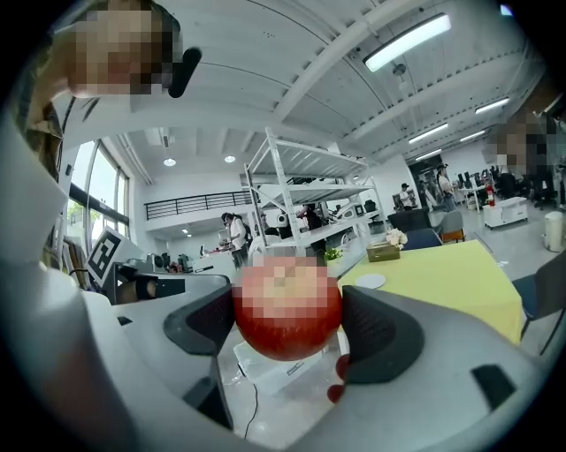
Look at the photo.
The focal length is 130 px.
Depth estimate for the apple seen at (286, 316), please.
The depth is 67 millimetres.
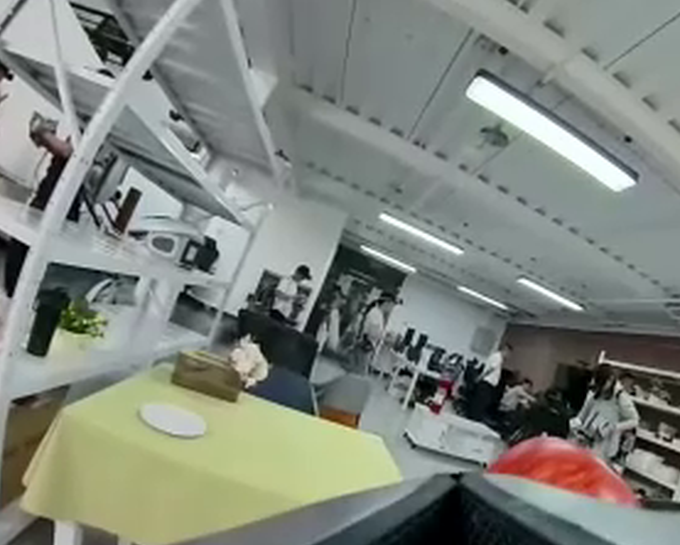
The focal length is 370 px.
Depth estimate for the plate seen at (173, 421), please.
The depth is 844 millimetres.
